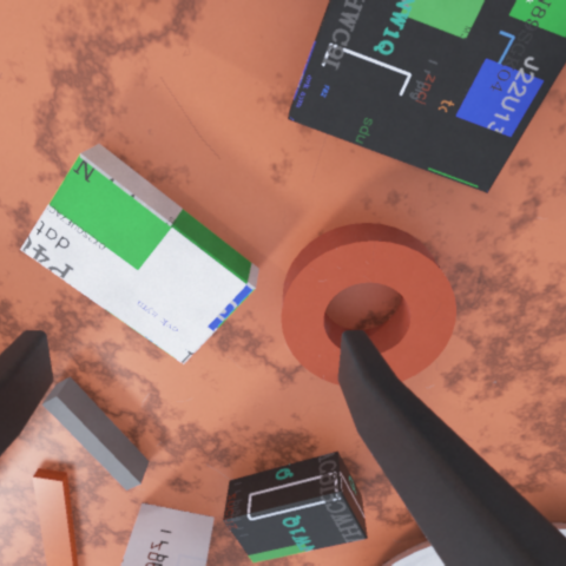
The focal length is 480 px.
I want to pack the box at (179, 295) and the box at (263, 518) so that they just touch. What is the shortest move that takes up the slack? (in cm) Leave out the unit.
8

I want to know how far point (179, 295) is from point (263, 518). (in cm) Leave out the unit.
12

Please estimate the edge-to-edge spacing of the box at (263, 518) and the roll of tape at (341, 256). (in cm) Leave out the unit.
5

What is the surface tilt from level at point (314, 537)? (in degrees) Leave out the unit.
0

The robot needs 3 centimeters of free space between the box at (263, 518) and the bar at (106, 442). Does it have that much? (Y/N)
Y.

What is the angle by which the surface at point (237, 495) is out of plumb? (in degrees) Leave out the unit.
0

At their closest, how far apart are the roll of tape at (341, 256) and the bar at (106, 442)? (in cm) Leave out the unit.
11

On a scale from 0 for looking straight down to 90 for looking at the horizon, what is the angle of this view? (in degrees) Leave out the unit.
26

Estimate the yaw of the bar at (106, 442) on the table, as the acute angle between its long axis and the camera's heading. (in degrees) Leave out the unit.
35

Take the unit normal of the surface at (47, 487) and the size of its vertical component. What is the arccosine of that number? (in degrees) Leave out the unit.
0

